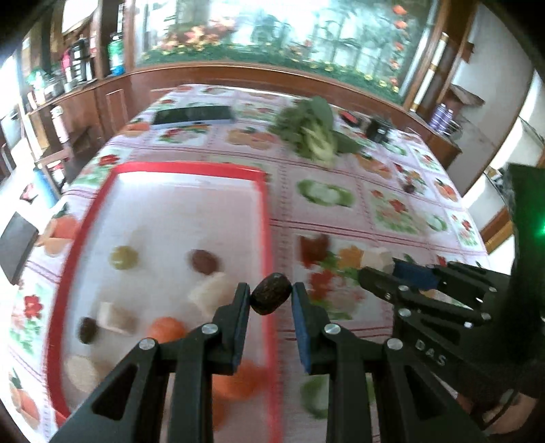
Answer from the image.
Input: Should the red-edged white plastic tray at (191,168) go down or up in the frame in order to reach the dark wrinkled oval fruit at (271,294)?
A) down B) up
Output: A) down
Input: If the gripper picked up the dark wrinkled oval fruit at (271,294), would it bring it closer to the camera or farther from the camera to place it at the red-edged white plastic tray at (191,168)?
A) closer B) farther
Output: B) farther
